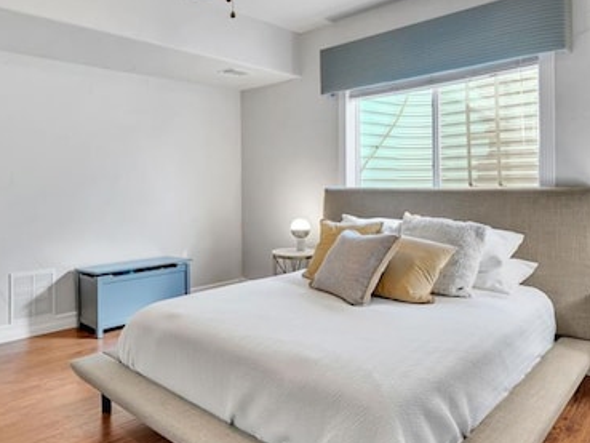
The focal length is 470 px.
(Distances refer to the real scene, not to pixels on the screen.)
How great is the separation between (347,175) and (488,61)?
4.75 ft

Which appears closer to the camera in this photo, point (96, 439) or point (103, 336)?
point (96, 439)

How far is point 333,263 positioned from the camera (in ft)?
9.02

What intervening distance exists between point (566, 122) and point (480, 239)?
98cm

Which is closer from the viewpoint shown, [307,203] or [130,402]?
[130,402]

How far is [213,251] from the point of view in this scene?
195 inches

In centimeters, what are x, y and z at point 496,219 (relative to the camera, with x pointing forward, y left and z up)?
(332, -131, 3)

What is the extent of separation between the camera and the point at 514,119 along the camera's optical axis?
11.2ft

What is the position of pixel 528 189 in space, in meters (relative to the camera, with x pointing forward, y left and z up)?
(3.21, -1.47, 0.22)

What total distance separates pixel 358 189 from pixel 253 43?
157cm

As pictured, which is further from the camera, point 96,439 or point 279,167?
point 279,167

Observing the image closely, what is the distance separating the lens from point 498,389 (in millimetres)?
2098

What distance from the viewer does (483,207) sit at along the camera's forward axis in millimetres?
3375

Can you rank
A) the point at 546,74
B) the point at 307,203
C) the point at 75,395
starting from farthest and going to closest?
the point at 307,203, the point at 546,74, the point at 75,395

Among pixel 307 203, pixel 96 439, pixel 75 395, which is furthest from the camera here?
pixel 307 203

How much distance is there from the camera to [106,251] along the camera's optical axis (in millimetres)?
4055

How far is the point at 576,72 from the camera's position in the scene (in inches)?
121

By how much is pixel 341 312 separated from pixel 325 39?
287 centimetres

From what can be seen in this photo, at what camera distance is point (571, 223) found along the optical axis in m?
3.06

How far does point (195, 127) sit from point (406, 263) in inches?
111

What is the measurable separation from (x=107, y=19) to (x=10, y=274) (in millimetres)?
2060

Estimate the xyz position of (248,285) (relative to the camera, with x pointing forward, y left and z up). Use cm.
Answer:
(284, 29, -37)

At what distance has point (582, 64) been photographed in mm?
3050
